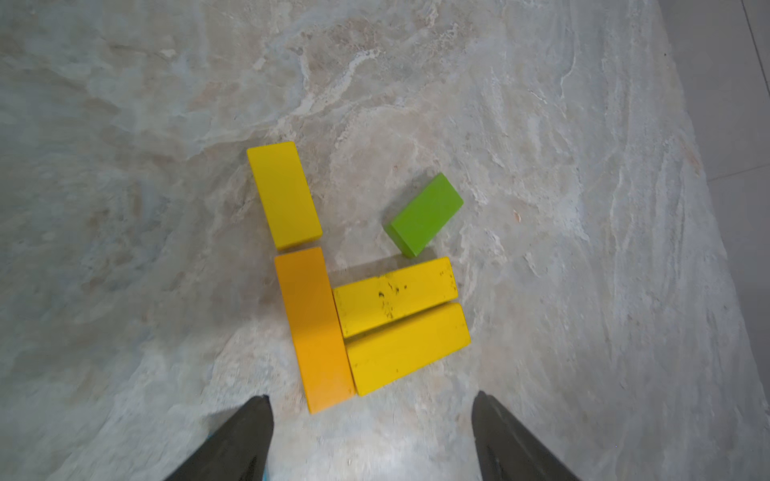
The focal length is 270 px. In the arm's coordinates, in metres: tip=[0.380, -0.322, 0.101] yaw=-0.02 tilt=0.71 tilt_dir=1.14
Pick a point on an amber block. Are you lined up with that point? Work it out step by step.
Amber block: at (314, 329)
Spot straight below the gripper: (336, 363)
Gap right in the picture ~ -0.013 m
Gap up in the picture ~ 0.019 m
Picture right, in the arm's axes = (cos(yaw), sin(yaw)) = (cos(-0.02), sin(-0.02)) = (1.000, -0.020)
Picture up, in the arm's axes = (-sin(yaw), cos(yaw)) = (0.020, 1.000)
Move = gap right * picture right + gap up * picture up = -0.013 * (1.000, -0.020) + 0.019 * (0.020, 1.000) = (-0.013, 0.019) m
New position = tip + move = (0.380, -0.322) + (-0.013, 0.019) = (0.367, -0.303) m
Distance to move = sqrt((-0.013)**2 + 0.019**2) = 0.023 m
Lined up (within 0.02 m)? 0.023 >= 0.02, so no
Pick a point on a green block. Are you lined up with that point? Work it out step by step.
Green block: at (424, 214)
Spot straight below the gripper: (336, 363)
Gap right in the picture ~ 0.067 m
Gap up in the picture ~ 0.094 m
Picture right, in the arm's axes = (cos(yaw), sin(yaw)) = (cos(-0.02), sin(-0.02)) = (1.000, -0.020)
Picture up, in the arm's axes = (-sin(yaw), cos(yaw)) = (0.020, 1.000)
Move = gap right * picture right + gap up * picture up = 0.067 * (1.000, -0.020) + 0.094 * (0.020, 1.000) = (0.069, 0.093) m
New position = tip + move = (0.380, -0.322) + (0.069, 0.093) = (0.449, -0.229) m
Distance to move = sqrt(0.069**2 + 0.093**2) = 0.116 m
Lined up (within 0.02 m)? 0.116 >= 0.02, so no
